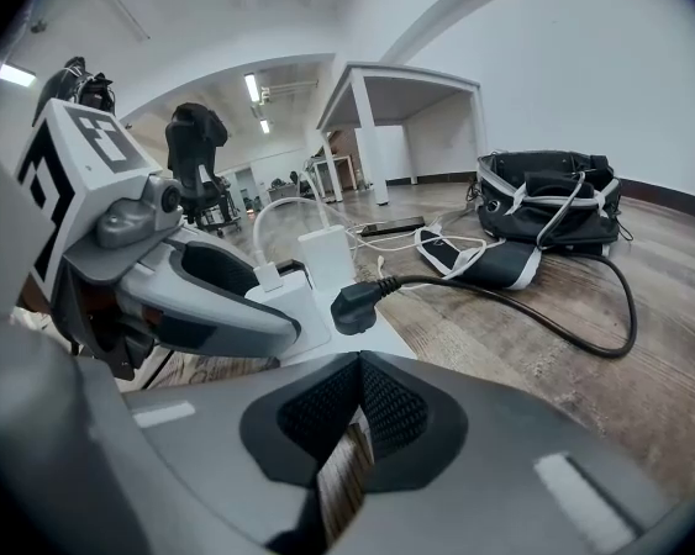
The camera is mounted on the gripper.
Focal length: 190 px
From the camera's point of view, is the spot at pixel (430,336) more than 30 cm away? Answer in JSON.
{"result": false}

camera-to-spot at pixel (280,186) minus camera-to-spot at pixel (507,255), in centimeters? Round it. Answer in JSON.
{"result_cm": 518}

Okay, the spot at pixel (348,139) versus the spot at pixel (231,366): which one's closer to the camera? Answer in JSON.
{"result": "spot at pixel (231,366)"}

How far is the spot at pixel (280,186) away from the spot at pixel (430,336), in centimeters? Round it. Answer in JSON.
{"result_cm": 632}

